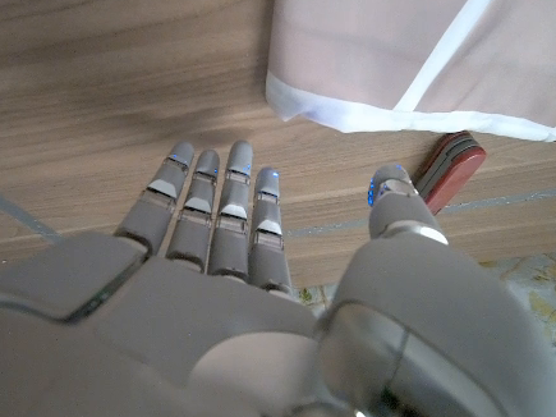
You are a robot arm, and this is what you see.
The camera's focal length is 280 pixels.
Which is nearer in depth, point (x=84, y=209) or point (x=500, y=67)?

point (x=500, y=67)

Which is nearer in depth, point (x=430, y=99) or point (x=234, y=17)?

point (x=234, y=17)

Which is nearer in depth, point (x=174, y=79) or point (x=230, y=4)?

point (x=230, y=4)

